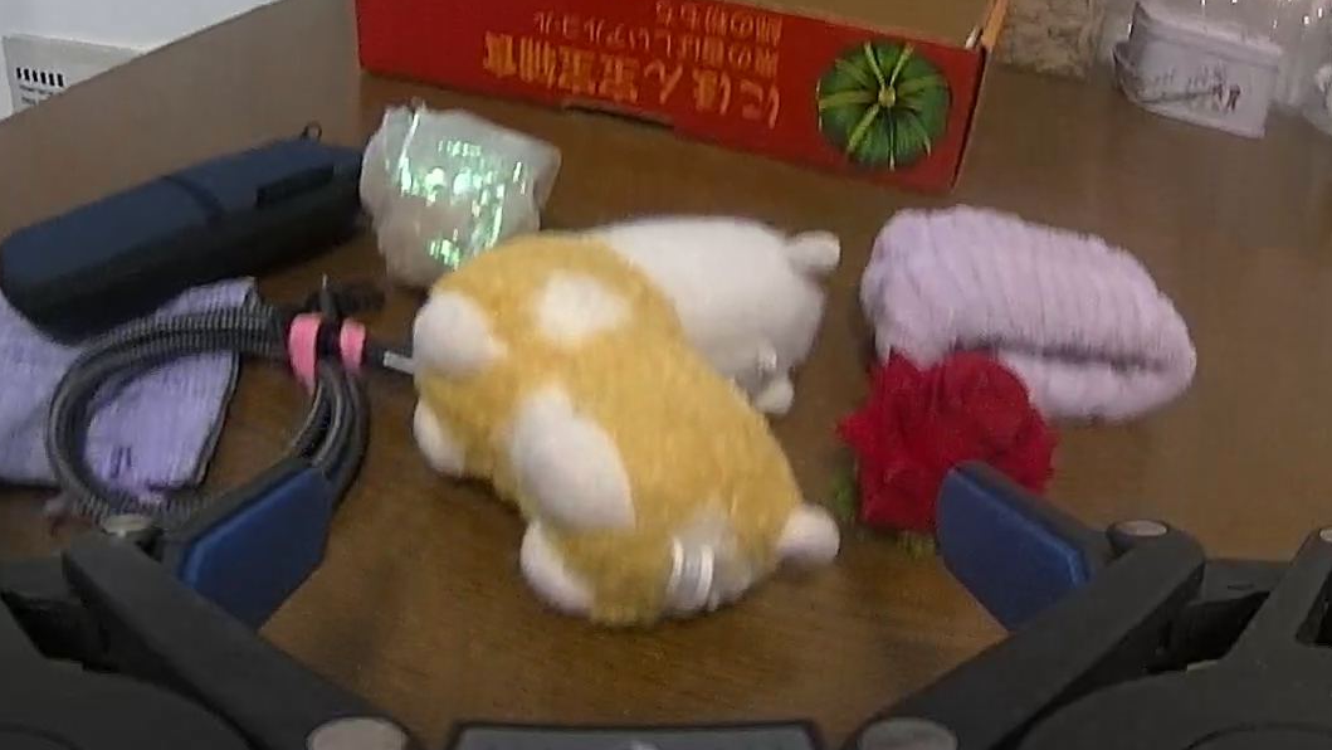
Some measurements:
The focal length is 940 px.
Which of the yellow-and-white plush toy or the red flower at (943, 437) would a right-to-left scan of the image pass over first?
(A) the yellow-and-white plush toy
(B) the red flower
Answer: B
Which way must the camera pan, right or left, for the lilac fuzzy roll to leave the frame without ever passing the middle?
(A) left
(B) right
Answer: A
To set a cup down as far from the red flower at (943, 437) as possible, which side of the image should it go on, right or left?
(A) left
(B) right
Answer: A
Which way, left or right in the image, would the yellow-and-white plush toy be shoved if the lilac fuzzy roll were pushed straight into it?
(A) left
(B) right
Answer: A
